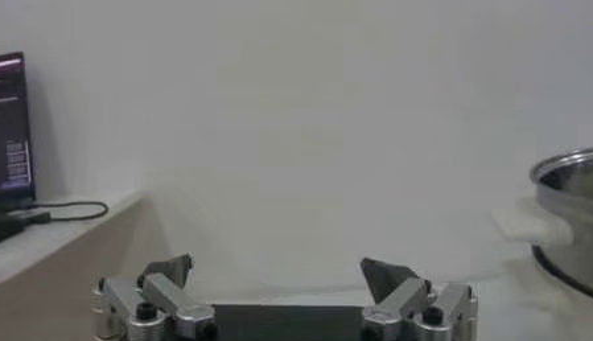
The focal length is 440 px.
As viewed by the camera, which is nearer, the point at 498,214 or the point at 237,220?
the point at 498,214

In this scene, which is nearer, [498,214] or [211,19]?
[498,214]

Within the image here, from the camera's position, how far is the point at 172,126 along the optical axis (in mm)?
695

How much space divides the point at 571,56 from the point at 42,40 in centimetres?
82.1

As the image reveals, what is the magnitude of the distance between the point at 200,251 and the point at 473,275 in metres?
0.439

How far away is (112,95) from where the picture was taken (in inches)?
27.28

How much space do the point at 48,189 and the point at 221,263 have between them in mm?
328

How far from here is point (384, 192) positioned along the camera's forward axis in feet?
2.275

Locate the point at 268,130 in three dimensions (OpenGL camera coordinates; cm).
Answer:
(-4.6, 6.4, -68.8)

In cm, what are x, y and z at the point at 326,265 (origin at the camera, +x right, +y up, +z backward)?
(4.7, -15.2, -71.5)

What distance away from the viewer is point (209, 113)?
2.260 feet

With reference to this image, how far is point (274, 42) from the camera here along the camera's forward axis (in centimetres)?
66.9

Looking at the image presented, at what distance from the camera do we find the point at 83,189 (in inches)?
28.24

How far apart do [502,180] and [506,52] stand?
7.46 inches

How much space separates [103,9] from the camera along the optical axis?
67.5 centimetres

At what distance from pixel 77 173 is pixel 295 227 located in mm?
382

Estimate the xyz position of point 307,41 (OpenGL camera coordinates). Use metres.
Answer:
(0.015, 0.198, -0.667)

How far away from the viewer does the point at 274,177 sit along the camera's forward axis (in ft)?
2.292

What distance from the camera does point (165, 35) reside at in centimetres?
67.5

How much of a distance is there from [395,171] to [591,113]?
0.288 meters
